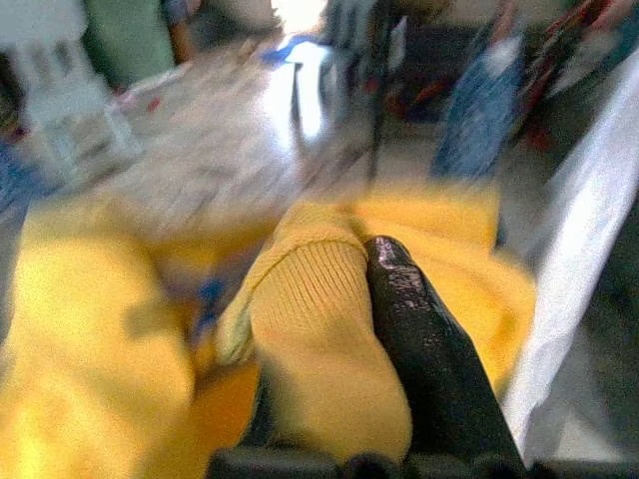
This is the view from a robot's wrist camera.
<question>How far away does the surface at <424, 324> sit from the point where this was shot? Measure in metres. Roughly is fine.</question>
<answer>I'd say 0.06 metres.</answer>
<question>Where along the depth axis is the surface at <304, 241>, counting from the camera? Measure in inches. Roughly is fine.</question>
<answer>I'd say 3 inches.</answer>
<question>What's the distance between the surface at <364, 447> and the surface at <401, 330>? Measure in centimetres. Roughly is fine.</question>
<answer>Close to 2 centimetres.</answer>
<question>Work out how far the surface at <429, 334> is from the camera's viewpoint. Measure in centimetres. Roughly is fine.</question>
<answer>The depth is 6 centimetres.</answer>
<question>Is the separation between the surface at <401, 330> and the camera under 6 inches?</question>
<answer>yes</answer>
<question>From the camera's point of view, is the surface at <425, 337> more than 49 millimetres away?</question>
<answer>yes</answer>
